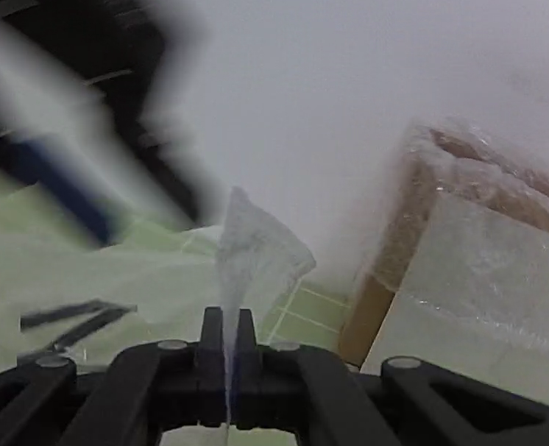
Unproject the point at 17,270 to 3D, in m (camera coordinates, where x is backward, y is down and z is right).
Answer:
(-0.336, 0.034, -0.171)

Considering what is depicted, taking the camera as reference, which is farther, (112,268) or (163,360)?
(112,268)

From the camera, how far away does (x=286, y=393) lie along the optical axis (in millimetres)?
90

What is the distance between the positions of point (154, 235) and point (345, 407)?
0.390 meters

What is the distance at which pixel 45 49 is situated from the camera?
0.439ft

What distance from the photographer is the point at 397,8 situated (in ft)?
1.236

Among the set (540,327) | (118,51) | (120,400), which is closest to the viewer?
(120,400)

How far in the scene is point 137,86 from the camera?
136mm

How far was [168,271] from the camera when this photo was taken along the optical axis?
405 millimetres

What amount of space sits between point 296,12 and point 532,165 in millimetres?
215

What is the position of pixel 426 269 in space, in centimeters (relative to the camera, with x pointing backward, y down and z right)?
(-30.3, 2.7, 8.7)

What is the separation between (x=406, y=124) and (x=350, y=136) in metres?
0.044

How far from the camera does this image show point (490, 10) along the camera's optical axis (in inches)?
14.27

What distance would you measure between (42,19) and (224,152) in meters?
0.313

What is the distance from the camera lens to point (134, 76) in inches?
5.23

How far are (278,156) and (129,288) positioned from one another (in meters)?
0.156

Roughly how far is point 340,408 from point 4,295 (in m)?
0.294

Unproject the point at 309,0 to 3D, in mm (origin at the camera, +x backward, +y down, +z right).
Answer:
(-388, -168, 28)

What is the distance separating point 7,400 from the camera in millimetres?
75

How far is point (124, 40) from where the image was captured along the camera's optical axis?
12.4 cm

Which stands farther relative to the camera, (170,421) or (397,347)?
(397,347)

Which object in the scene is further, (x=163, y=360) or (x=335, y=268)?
(x=335, y=268)

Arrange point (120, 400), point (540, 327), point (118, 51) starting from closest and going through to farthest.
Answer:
point (120, 400) < point (118, 51) < point (540, 327)
